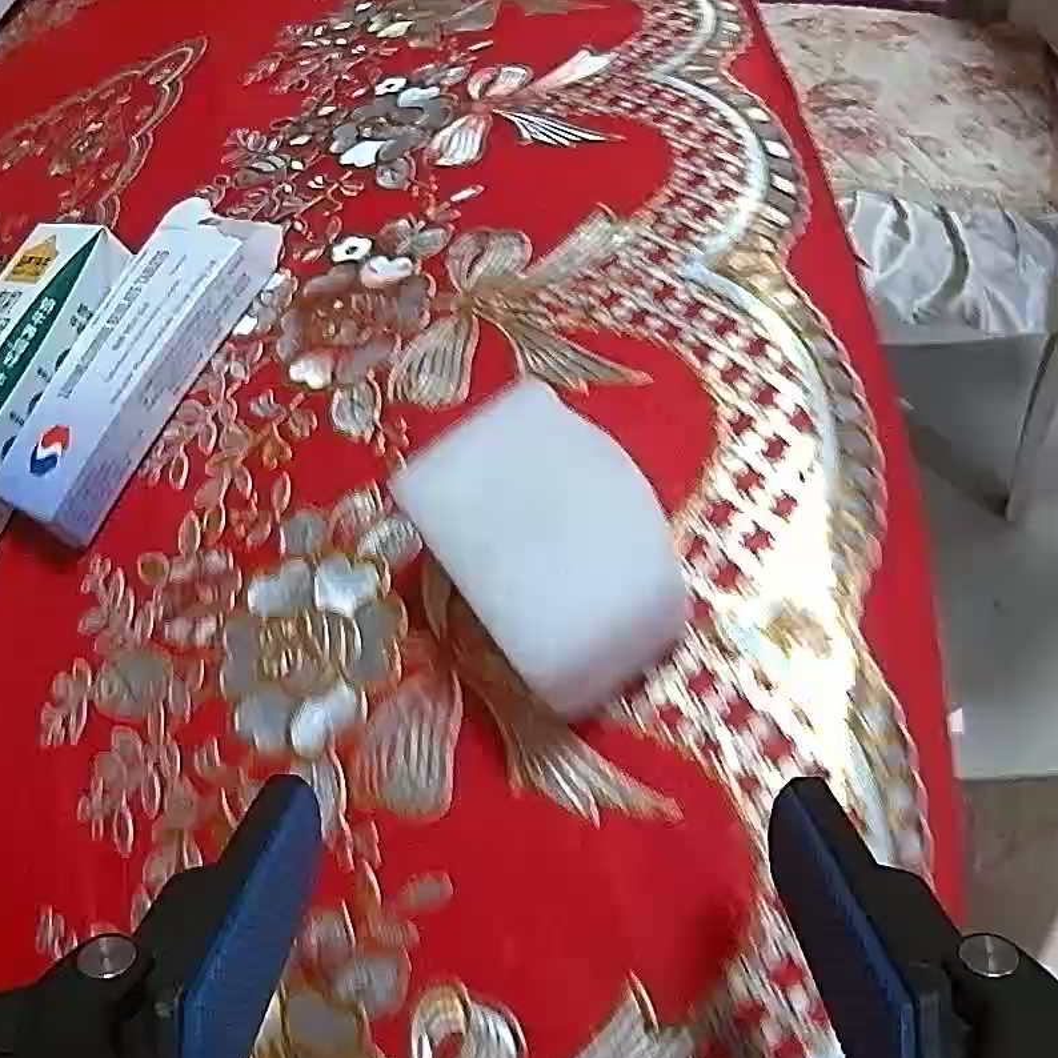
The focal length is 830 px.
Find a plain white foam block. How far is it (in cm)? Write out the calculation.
Location: (536, 511)
Edges: (471, 606), (647, 480)
Size in pixels = sqrt((647 - 471)**2 + (606 - 480)**2) = 216 px
Physical size ~ 4.0 cm
Distance from the camera = focal length * physical size / size in pixels = 830 * 4.0 / 216 = 15.4 cm
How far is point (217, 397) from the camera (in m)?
0.232
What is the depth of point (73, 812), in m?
0.188
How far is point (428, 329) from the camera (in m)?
0.221
